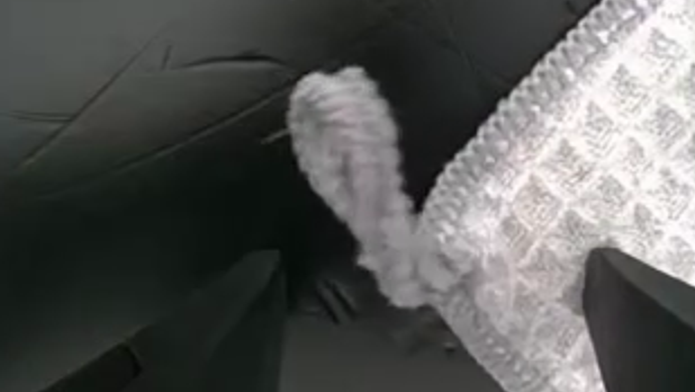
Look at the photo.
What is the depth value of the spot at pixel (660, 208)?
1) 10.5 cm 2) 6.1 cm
1
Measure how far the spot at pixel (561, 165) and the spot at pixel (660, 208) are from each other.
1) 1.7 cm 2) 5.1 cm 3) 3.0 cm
1
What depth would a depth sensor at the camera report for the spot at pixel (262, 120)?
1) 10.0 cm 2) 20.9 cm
1
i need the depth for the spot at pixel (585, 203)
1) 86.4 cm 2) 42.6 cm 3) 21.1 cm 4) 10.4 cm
4
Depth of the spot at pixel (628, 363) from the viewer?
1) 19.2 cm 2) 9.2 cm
2
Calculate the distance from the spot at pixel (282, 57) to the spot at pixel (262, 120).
0.9 cm
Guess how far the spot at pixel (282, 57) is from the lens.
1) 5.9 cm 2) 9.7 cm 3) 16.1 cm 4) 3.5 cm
2
